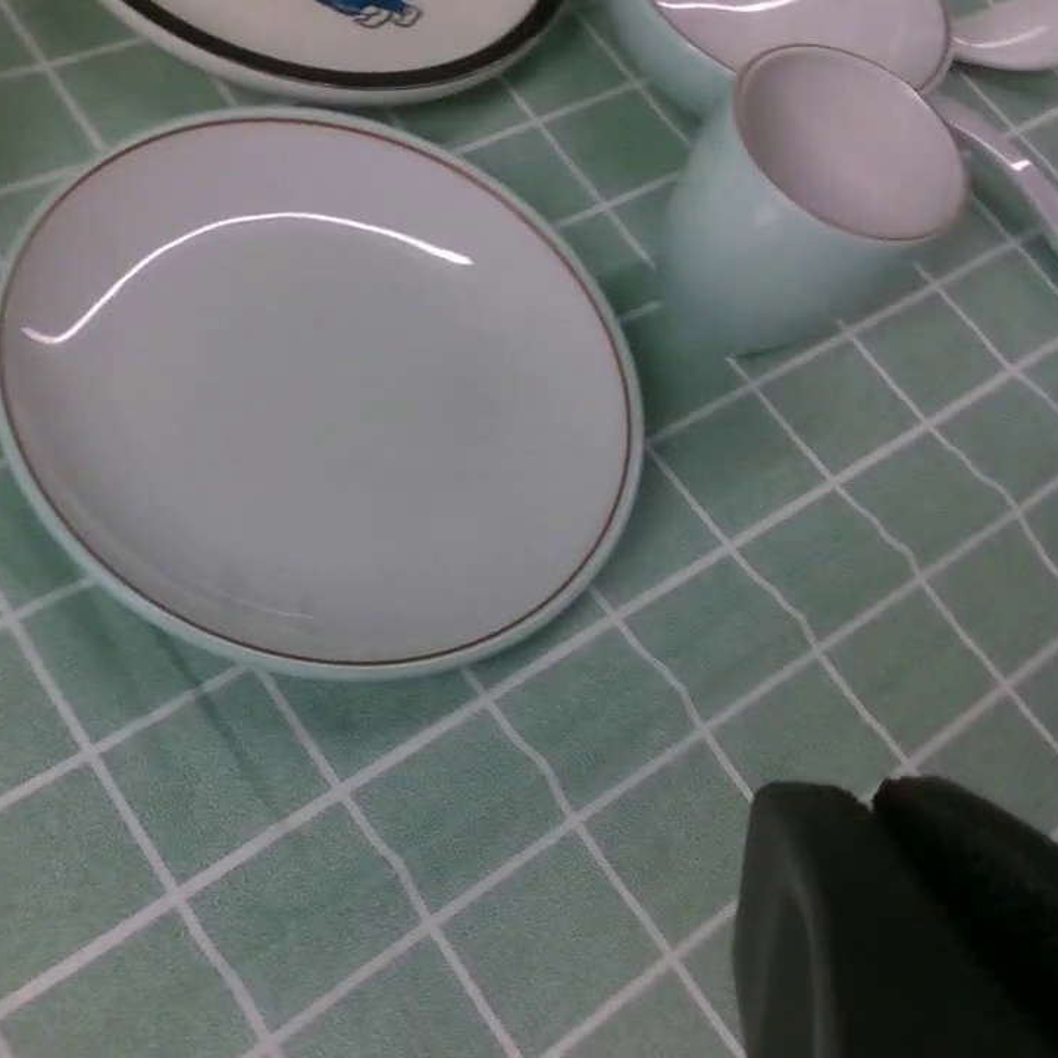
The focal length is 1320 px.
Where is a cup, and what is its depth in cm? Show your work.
Pixel: (783, 247)
Edge pixels: (693, 146), (888, 278)
Size in pixels = √((888 - 693)² + (278 - 146)²) = 235 px
Actual size ≈ 6.4 cm
Distance = focal length · actual size / size in pixels = 1320 · 6.4 / 235 = 35.9 cm
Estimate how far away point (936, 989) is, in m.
0.086
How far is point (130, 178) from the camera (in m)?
0.373
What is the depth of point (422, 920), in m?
0.317
